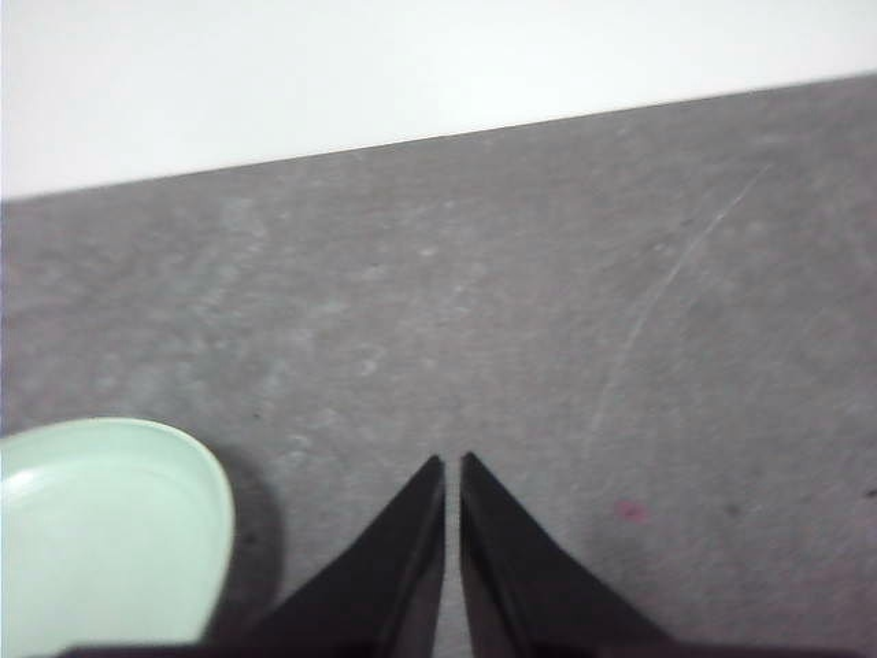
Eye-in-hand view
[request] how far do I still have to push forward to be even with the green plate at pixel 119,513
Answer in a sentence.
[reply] The approach-axis offset between the TCP and the green plate at pixel 119,513 is 13.2 cm.
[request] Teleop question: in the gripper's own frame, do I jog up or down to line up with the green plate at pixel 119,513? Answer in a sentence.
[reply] In the gripper's frame, the vertical direction toward the green plate at pixel 119,513 is down.
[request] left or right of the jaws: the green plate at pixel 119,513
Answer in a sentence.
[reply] In this image, the green plate at pixel 119,513 sits on the gripper's left.
